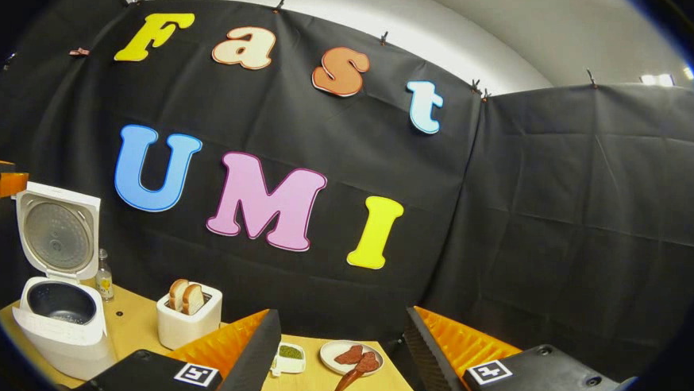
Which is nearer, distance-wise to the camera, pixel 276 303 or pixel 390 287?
pixel 276 303

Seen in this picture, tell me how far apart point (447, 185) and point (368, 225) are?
1.325 feet

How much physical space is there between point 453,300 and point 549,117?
953 millimetres

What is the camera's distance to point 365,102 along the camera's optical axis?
35.83 inches

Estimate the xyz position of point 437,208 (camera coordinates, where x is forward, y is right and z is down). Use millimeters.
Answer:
(999, 375, 61)

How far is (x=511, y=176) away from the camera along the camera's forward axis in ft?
2.856

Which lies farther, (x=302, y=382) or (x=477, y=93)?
(x=477, y=93)

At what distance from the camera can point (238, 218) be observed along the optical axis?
78.2 centimetres

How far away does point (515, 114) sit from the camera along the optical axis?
918 mm

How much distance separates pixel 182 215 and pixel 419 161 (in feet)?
2.978

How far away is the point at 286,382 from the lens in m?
0.460

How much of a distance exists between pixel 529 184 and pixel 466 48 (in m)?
1.022

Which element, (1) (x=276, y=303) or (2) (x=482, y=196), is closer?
(1) (x=276, y=303)

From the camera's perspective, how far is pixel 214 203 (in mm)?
757

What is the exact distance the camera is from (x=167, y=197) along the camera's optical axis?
70.3 centimetres

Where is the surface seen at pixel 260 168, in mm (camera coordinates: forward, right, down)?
(797, -285, -100)

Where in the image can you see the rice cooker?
(63, 331)

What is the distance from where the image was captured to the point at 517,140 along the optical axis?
88.7 centimetres
